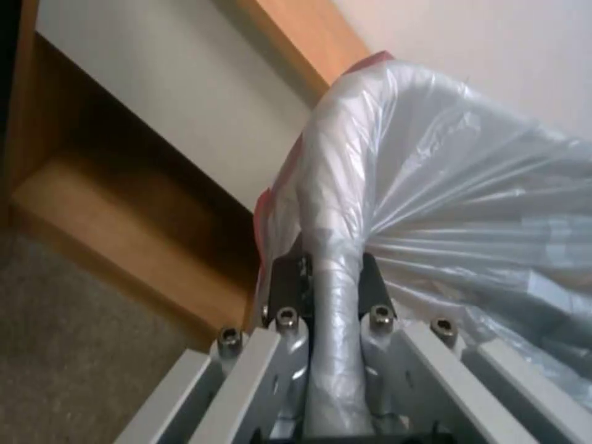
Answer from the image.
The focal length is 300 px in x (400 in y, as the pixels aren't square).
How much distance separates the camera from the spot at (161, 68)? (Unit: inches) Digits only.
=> 12.2
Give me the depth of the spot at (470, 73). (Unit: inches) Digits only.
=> 23.9
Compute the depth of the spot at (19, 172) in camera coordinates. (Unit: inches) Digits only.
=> 16.4
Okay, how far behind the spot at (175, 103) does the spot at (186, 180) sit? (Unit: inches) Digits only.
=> 12.5
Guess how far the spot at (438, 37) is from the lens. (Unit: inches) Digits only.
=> 22.7
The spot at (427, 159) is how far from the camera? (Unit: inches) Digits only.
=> 6.3
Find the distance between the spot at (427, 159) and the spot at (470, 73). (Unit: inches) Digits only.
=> 22.4
